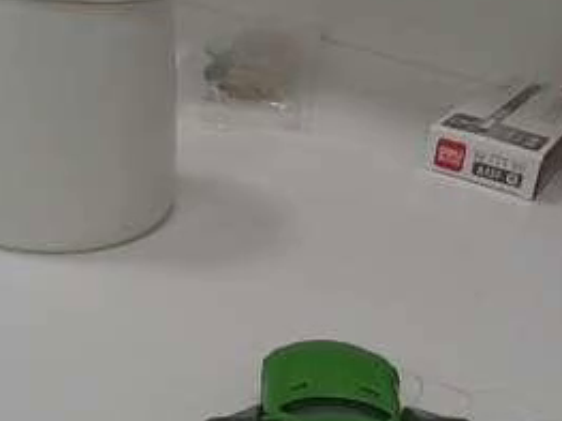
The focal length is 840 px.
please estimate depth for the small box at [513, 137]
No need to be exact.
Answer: In camera coordinates, the small box at [513, 137] has a depth of 16 in.
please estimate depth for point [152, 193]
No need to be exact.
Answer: In camera coordinates, point [152, 193] has a depth of 13 in.
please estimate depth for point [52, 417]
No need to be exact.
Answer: In camera coordinates, point [52, 417] has a depth of 9 in.
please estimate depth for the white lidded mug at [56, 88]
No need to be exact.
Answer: In camera coordinates, the white lidded mug at [56, 88] has a depth of 11 in.
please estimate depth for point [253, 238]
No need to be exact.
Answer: In camera coordinates, point [253, 238] has a depth of 13 in.
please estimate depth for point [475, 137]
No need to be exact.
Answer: In camera coordinates, point [475, 137] has a depth of 16 in.
